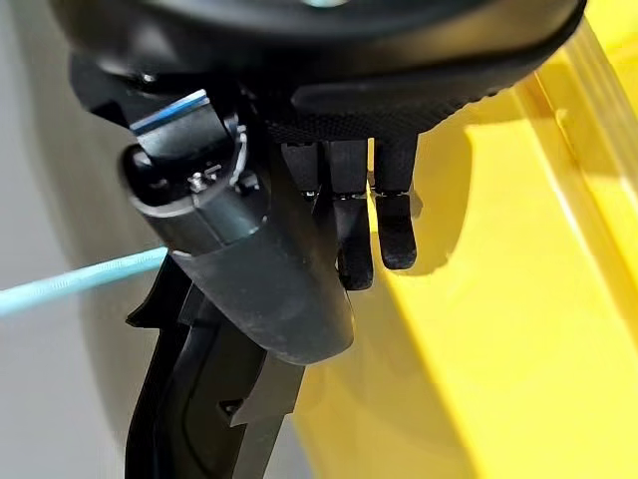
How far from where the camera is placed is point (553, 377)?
13.0 cm

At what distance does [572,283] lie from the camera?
0.377 ft

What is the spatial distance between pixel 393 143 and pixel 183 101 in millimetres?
86

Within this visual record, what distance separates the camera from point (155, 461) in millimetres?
108

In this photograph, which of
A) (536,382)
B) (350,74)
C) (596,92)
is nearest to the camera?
(350,74)

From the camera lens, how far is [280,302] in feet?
0.227

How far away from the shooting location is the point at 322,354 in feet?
0.271

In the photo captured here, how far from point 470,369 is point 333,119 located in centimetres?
15.5

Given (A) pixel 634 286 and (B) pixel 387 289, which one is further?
(B) pixel 387 289

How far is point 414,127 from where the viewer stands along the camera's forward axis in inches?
2.54

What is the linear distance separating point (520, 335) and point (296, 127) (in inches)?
5.37

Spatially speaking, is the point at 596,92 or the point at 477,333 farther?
the point at 477,333

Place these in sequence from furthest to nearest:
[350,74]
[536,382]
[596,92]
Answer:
[536,382], [596,92], [350,74]

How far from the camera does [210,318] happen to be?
9.5 centimetres

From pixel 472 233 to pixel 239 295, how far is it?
0.116 meters

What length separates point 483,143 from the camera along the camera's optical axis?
0.124m

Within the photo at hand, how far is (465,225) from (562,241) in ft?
0.120

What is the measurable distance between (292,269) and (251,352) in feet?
0.153

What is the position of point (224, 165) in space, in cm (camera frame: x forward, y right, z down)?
(5.3, -1.6, -1.5)

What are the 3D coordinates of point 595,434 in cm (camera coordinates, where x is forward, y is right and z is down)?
(12.3, 11.6, 7.7)

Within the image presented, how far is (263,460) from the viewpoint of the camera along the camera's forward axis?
0.122m

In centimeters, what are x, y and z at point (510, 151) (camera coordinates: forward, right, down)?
(11.8, 7.6, -3.8)
